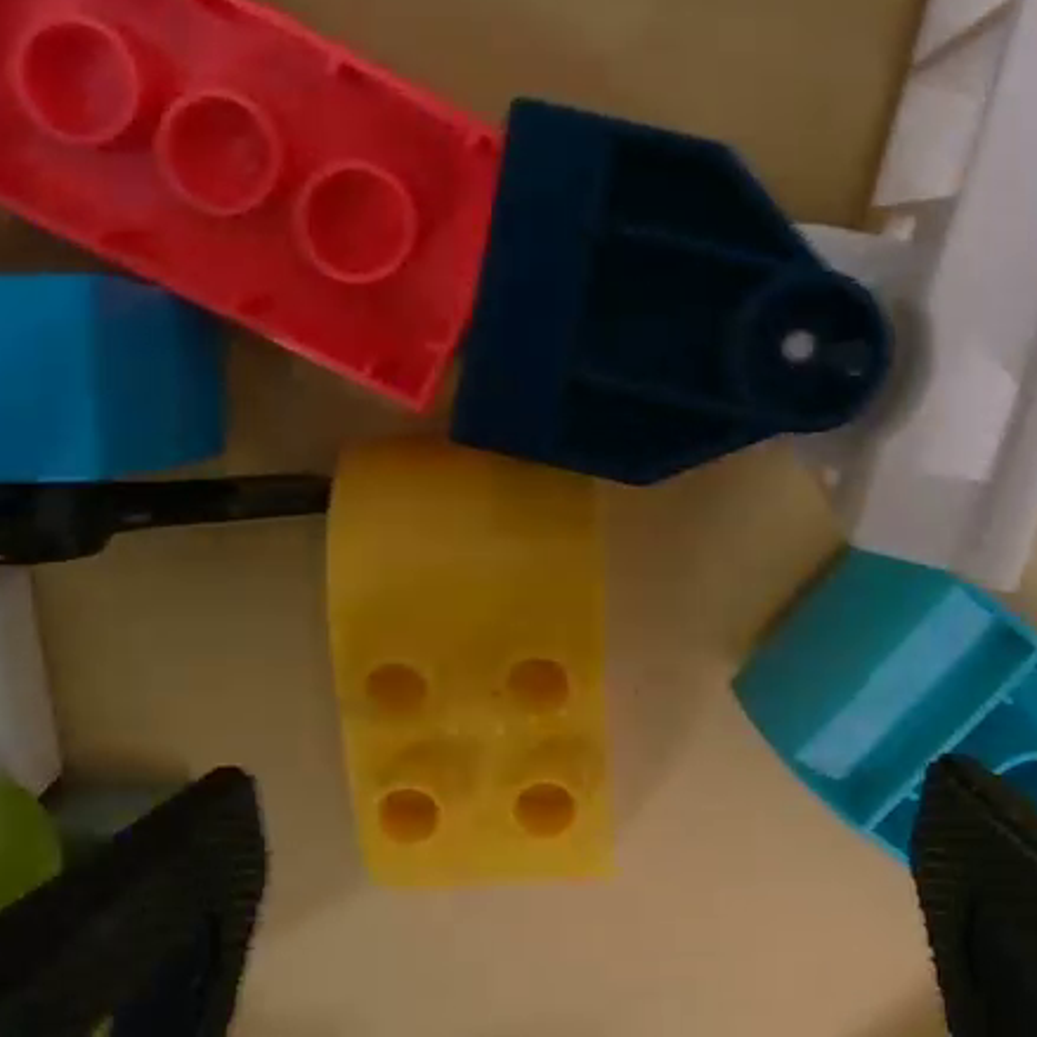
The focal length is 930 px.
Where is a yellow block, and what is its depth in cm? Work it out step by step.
Location: (475, 681)
Opposite edges: (331, 666), (602, 659)
Apparent size = sqrt((602 - 331)^2 + (666 - 659)^2) = 271 px
True size: about 3.1 cm
Distance from the camera = focal length * true size / apparent size = 930 * 3.1 / 271 = 10.6 cm
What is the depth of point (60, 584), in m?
0.12
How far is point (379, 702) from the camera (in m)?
0.11
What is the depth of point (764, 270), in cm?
8.3
